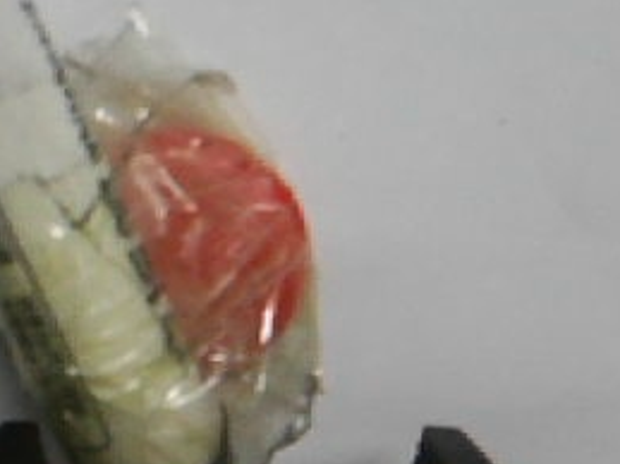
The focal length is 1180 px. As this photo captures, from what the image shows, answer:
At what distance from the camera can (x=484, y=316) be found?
5.66 inches

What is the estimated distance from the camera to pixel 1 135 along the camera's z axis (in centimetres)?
9.9

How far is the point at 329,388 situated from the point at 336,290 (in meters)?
0.01

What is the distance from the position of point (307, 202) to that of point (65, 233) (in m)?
0.04

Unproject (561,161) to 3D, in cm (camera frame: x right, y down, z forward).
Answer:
(2.9, -0.8, 13.8)

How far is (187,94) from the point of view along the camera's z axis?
12.1cm

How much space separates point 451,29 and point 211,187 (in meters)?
0.03

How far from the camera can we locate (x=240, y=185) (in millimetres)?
119

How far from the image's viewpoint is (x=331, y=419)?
0.478ft

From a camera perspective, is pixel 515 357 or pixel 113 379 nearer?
pixel 113 379

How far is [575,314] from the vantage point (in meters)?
0.15

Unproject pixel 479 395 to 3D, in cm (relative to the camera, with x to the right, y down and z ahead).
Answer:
(2.1, 2.0, 14.8)

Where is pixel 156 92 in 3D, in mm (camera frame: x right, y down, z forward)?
(-16, -14, 120)

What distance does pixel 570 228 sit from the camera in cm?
14.1

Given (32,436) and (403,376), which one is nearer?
(32,436)

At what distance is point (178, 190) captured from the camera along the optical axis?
0.12 metres

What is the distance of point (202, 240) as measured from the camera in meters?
0.12

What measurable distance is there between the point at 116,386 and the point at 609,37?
0.218 feet
